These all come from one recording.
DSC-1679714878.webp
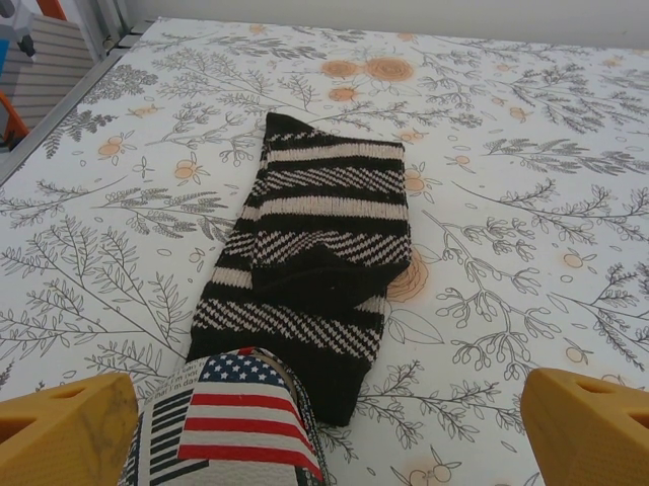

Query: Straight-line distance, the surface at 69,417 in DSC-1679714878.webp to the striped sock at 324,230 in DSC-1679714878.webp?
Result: ~14.4 centimeters
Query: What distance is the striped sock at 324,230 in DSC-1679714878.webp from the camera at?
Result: ~20.1 centimeters
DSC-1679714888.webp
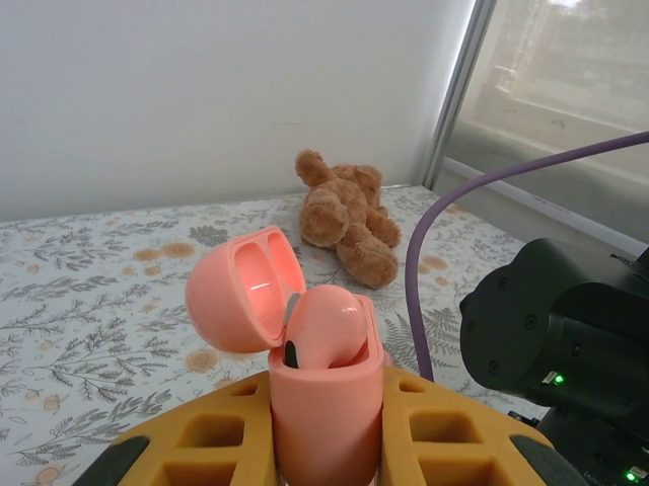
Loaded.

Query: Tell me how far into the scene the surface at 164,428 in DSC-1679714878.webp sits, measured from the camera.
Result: ~12.8 centimeters
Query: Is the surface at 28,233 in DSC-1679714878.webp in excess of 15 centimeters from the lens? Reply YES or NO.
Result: YES
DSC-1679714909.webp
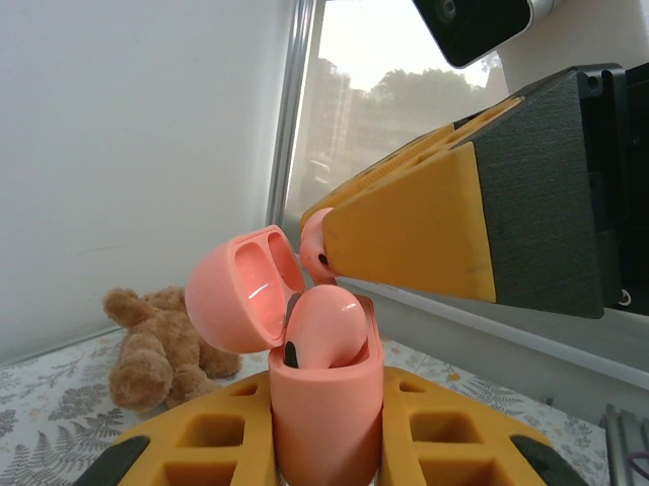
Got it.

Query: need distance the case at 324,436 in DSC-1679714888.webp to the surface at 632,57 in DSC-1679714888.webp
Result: ~89.5 centimeters
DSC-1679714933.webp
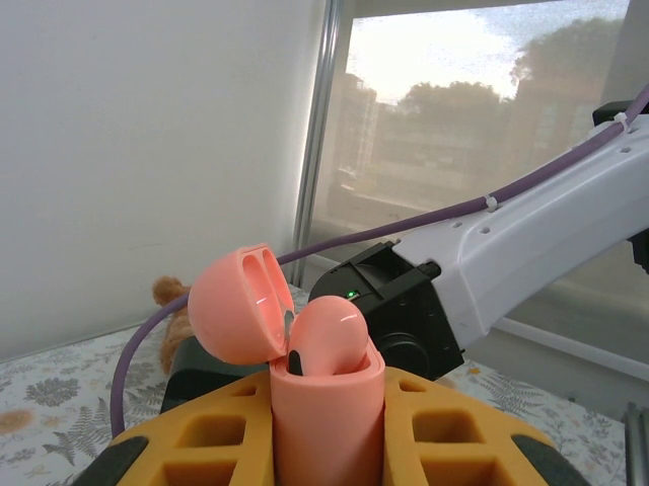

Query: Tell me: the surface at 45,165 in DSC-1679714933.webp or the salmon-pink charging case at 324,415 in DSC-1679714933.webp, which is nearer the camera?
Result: the salmon-pink charging case at 324,415 in DSC-1679714933.webp
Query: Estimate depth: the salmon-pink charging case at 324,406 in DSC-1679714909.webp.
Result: ~6.6 centimeters
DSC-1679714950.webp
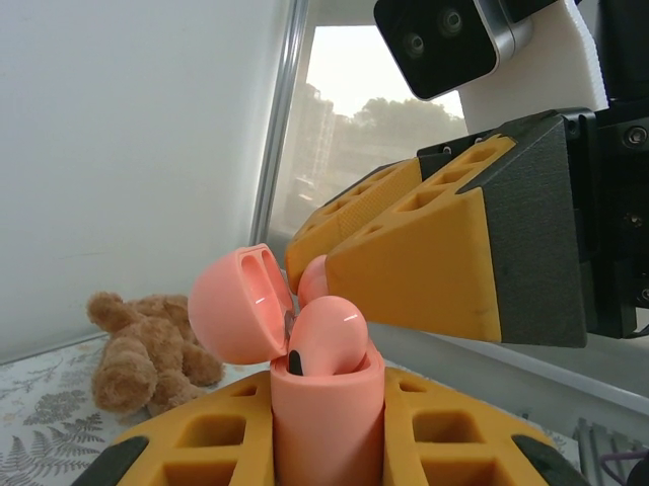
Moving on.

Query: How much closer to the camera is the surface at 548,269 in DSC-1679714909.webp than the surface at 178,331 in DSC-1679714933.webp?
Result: 40.4 centimeters
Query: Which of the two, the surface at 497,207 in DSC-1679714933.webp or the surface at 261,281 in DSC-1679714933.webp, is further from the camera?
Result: the surface at 497,207 in DSC-1679714933.webp
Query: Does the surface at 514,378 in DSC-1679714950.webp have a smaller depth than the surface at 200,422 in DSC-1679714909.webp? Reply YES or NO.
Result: NO
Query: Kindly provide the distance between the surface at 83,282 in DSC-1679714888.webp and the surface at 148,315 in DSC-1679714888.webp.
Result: ~9.5 centimeters
